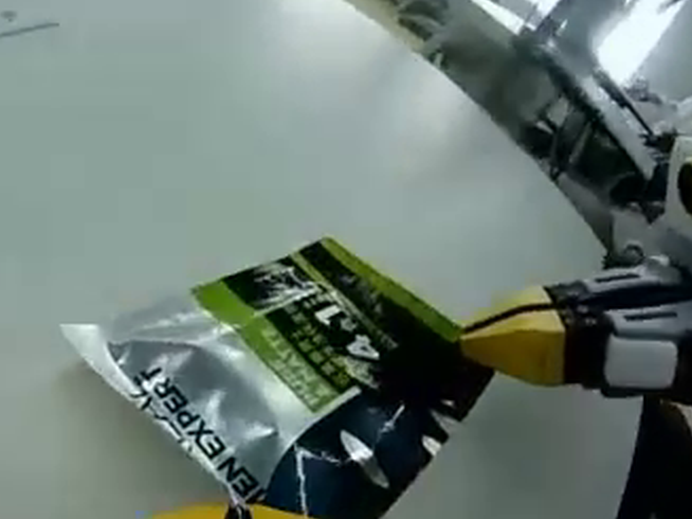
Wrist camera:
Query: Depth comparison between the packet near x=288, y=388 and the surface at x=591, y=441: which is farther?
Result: surface at x=591, y=441
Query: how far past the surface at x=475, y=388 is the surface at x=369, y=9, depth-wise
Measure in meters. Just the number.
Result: 2.800
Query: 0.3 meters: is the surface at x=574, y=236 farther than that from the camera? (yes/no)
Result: yes
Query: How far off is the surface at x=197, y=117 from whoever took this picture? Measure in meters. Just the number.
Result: 0.265
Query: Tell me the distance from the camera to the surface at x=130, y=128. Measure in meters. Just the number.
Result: 0.231
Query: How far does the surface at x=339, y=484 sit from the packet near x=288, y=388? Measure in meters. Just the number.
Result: 0.039
